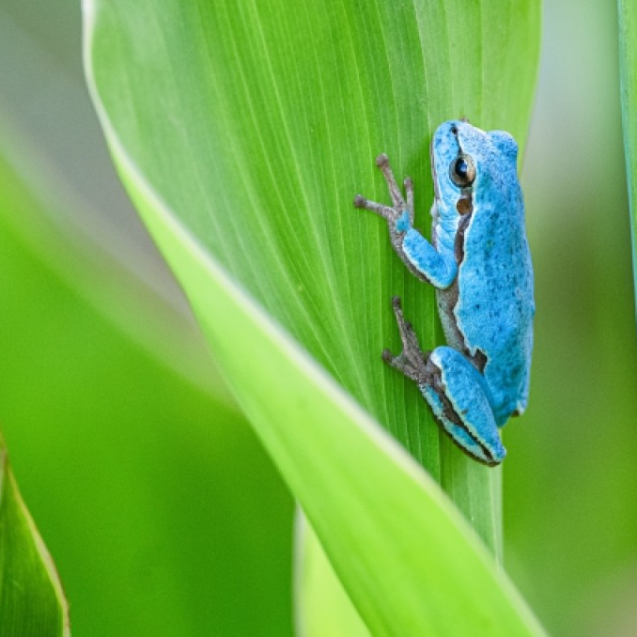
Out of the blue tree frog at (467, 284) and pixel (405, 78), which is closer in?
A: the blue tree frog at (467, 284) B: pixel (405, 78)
B
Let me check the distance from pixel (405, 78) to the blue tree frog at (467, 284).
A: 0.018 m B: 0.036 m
B
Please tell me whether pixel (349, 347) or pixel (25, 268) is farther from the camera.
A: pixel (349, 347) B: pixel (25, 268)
B
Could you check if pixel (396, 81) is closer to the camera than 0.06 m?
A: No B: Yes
A
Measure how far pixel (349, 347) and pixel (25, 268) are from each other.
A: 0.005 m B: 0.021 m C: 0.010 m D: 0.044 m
D
